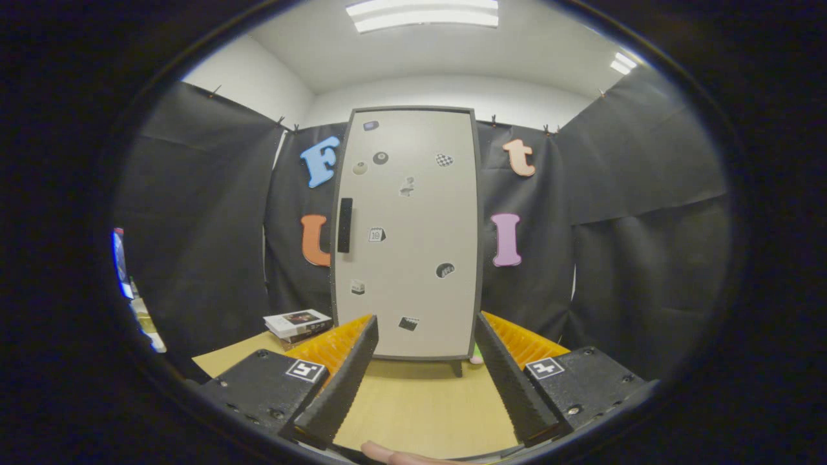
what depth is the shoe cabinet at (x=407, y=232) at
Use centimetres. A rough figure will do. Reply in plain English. Seen from the camera, the shoe cabinet at (x=407, y=232) lies at a depth of 50 cm.
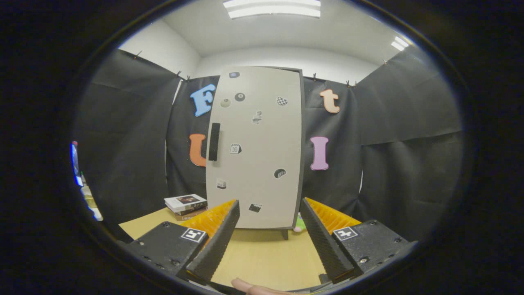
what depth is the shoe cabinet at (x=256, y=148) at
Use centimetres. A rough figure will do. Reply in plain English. Seen from the camera, the shoe cabinet at (x=256, y=148) lies at a depth of 50 cm.
